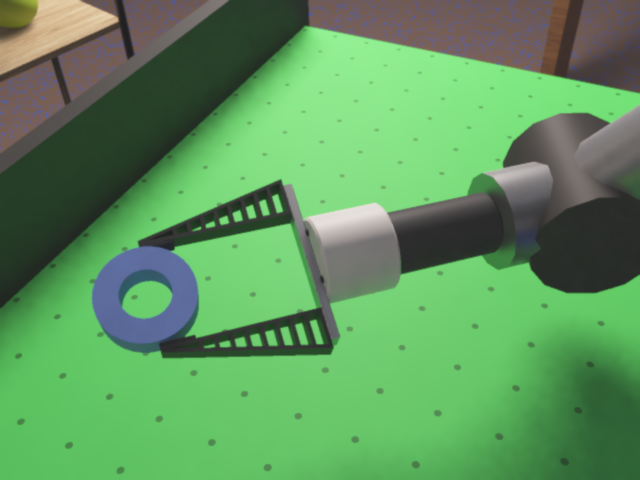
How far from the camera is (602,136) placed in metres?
0.462

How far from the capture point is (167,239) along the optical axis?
453mm

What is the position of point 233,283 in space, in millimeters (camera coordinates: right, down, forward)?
(-74, 37, 613)

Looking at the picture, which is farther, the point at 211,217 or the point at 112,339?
the point at 211,217

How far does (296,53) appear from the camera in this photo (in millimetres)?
911

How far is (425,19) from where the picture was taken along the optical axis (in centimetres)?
276.6

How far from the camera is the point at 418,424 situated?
1.661 feet

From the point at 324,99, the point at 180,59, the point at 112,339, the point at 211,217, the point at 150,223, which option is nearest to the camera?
the point at 112,339

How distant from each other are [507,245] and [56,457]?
1.123 feet

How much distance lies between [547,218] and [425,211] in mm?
78

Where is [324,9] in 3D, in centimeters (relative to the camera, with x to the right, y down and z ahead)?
(1.8, -92.4, 285.4)

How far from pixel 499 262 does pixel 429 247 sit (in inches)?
2.47

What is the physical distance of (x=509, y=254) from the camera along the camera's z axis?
47.7 cm

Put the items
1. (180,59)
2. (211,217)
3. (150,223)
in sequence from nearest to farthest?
(211,217) < (150,223) < (180,59)

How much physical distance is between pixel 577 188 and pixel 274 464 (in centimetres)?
27.2

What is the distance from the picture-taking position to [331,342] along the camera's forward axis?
1.426 ft

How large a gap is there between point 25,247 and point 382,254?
0.330 meters

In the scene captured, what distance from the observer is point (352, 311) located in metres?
0.586

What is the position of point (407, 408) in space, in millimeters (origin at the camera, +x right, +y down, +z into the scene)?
(63, 122, 516)

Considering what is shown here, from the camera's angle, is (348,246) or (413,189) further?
(413,189)

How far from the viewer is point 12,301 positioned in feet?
1.982

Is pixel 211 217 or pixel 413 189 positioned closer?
pixel 211 217

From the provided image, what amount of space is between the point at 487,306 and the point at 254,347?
9.37 inches
